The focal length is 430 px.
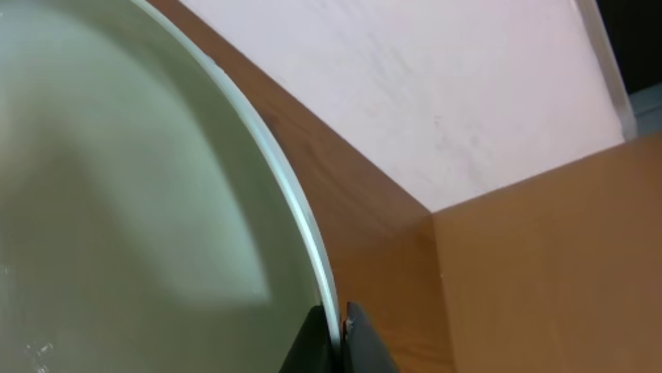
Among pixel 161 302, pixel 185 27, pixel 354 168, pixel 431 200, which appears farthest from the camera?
pixel 431 200

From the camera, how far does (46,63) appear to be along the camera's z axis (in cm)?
11.9

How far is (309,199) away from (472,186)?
0.353 metres

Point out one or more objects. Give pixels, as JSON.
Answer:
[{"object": "pale mint-blue round plastic plate", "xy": [81, 211]}]

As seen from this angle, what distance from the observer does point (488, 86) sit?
590mm

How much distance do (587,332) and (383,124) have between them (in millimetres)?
396

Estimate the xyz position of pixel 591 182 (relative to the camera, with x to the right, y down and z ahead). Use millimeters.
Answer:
(399, -6, 656)

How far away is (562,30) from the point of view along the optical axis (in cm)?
52.3

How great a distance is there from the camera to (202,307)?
0.116 meters

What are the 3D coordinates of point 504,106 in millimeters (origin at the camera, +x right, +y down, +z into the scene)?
(250, -116, 617)

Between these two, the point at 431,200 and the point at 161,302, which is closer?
the point at 161,302

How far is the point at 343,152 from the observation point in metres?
0.654

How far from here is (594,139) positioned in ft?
2.173

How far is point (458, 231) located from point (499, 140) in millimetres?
181

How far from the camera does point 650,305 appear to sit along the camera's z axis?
0.538 metres

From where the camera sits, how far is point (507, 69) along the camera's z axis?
568 millimetres

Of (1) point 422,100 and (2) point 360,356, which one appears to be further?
(1) point 422,100

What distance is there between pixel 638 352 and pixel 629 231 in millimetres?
161
